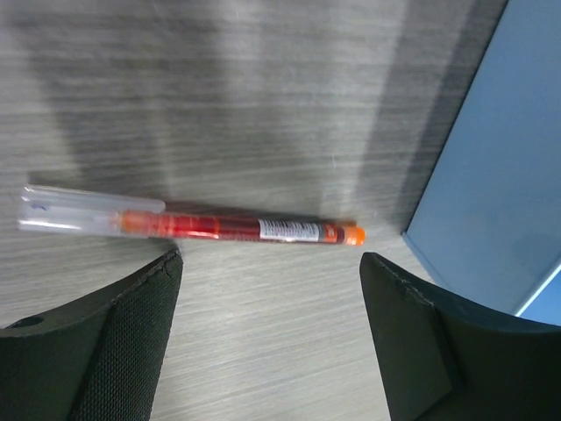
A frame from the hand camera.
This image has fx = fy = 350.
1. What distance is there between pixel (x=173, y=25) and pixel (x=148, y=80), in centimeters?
I get 1.7 cm.
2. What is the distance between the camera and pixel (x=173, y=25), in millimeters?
Its depth is about 96 mm.
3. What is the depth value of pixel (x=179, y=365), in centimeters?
Depth: 20.5 cm.
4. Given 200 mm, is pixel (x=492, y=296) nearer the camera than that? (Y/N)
Y
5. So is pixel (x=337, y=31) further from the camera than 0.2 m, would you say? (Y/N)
N
